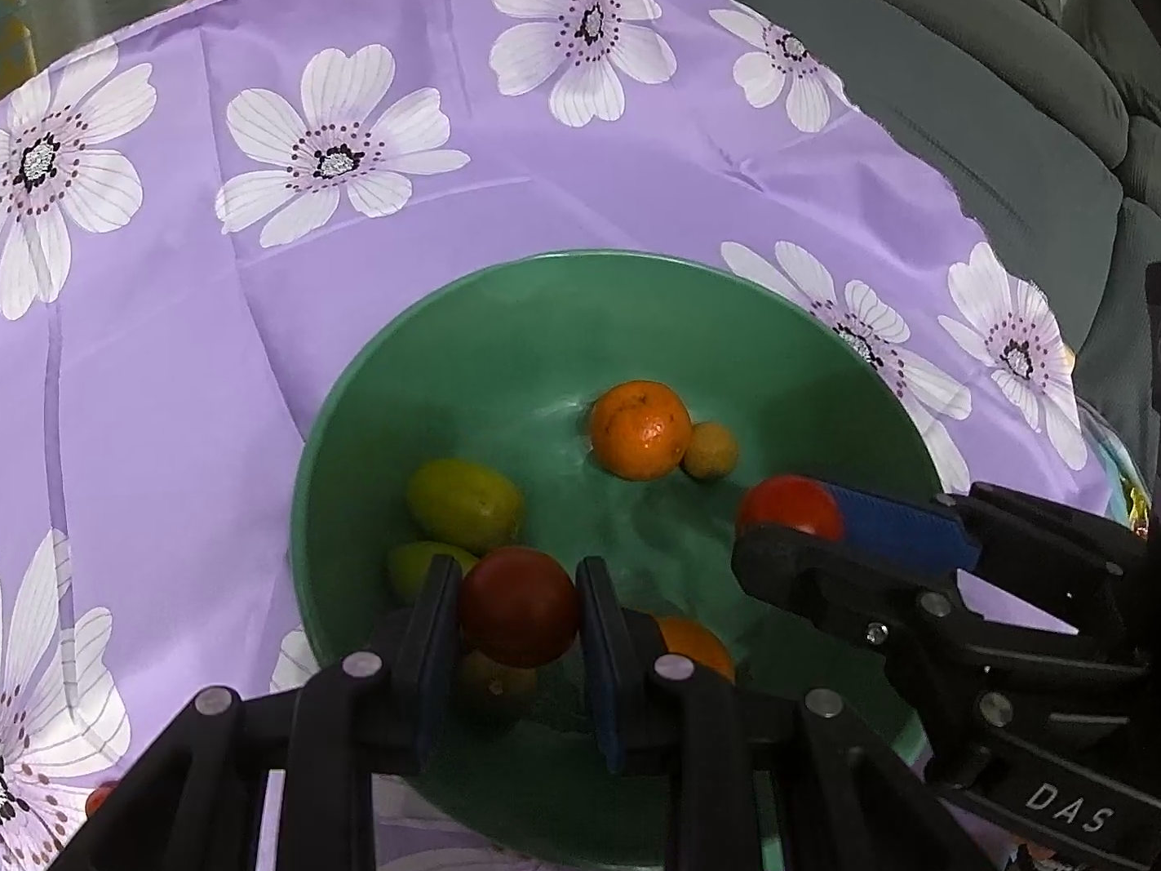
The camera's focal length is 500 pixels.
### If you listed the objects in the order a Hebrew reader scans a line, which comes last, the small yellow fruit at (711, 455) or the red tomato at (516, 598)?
the red tomato

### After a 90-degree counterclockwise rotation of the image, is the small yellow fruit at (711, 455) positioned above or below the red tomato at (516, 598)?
above

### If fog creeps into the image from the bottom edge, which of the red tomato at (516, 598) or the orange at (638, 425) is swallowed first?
the red tomato

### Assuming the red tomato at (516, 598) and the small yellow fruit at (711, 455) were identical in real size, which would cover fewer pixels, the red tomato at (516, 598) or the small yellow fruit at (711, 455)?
the small yellow fruit

